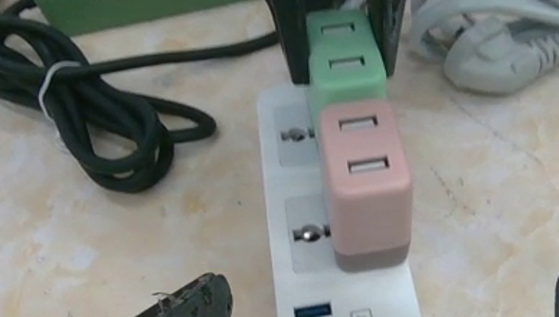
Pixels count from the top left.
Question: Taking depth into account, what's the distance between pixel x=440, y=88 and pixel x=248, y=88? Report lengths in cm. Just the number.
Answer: 10.0

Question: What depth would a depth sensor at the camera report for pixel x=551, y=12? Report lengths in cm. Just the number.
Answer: 27.4

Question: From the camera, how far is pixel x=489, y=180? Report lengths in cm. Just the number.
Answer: 26.5

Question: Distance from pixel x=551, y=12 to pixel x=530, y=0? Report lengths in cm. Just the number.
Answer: 1.1

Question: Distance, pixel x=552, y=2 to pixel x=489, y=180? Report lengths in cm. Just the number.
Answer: 8.9

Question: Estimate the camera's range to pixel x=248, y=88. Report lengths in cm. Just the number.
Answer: 33.8

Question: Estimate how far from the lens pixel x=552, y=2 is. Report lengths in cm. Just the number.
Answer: 27.6

